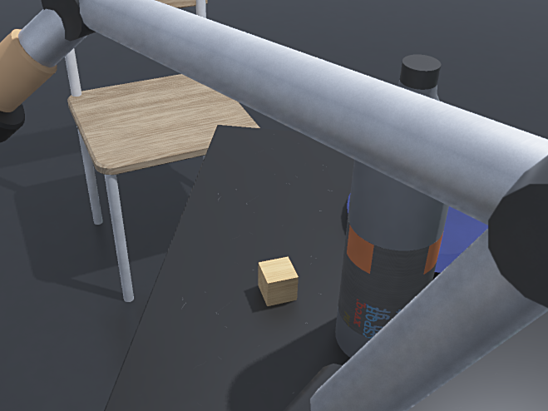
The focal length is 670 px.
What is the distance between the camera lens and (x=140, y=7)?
1.672ft

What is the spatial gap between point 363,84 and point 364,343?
38.0cm

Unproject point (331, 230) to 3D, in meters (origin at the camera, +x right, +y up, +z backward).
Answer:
(0.073, -0.031, -0.850)

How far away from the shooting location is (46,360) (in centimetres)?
172.6

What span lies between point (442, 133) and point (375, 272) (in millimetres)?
326

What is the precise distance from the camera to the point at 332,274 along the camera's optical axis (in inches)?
30.82

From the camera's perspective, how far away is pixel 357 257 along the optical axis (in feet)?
2.003

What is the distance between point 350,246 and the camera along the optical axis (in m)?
0.617

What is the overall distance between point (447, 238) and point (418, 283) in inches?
9.46

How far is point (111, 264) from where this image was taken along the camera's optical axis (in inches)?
79.65

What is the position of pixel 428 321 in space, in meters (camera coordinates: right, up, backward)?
(0.073, -0.055, -0.317)

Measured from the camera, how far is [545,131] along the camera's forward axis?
2.713 meters

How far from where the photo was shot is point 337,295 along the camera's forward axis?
0.755 metres

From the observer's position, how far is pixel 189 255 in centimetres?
80.6

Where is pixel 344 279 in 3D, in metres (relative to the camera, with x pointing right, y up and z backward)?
(0.068, -0.071, -0.646)

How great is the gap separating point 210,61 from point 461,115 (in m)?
0.186
